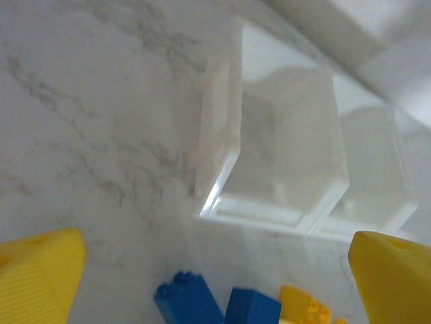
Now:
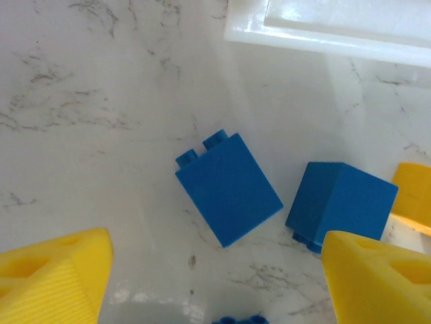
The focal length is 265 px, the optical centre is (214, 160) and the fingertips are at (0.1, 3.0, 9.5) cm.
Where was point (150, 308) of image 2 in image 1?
out of view
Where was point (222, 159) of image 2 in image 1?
[193, 292]
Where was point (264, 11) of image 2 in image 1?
[217, 208]
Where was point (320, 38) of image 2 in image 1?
[240, 220]
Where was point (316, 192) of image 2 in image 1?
[240, 308]
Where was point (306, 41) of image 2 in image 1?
[233, 221]
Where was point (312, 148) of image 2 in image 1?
[234, 278]
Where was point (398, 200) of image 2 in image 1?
[282, 310]
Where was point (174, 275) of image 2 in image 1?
out of view
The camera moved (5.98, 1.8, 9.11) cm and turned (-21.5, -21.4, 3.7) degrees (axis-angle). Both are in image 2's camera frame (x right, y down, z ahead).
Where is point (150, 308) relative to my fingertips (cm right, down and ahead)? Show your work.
In image 1: out of view, so can't triangulate
Estimated depth ≈ 13.7 cm
Right of the camera = (x − centre x) × depth / focal length = (150 − 214) × 13.7 / 265 = -3.3 cm
Down from the camera = (y − centre y) × depth / focal length = (308 − 160) × 13.7 / 265 = 7.7 cm
From the fingertips = (right, down, depth) − fingertips = (-3.3, 7.7, 13.7) − (0.1, 3.0, 9.5) = (-3.4, 4.7, 4.2) cm
Would the fingertips close on that exact spot? no
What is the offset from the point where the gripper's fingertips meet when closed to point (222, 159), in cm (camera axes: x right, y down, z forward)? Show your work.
In image 1: (193, 292)
Lens distortion: small
Corrected for the turn = (193, 292) rotated by (21.5, 21.4, -3.7) degrees = (297, 183)
Disparity in x = 297 − 222 = 75 px
Pixels from centre = 297 − 214 = 83 px
Depth = (focal length × move right − pixels from centre × move ahead) / disparity = (265 × 5.98 − 83 × 9.11) / 75 = (1584.7 − 756.13) / 75 = 828.57 / 75 = 11.0 cm
Right of the camera = (x − centre x) × depth / focal length = (222 − 214) × 11.0 / 265 = 0.3 cm
Down from the camera = (y − centre y) × depth / focal length = (159 − 160) × 11.0 / 265 = 0.0 cm
From the fingertips = (right, down, depth) − fingertips = (0.3, 0.0, 11.0) − (0.1, 3.0, 9.5) = (0.2, -3.0, 1.5) cm
Would the fingertips close on that exact spot? no
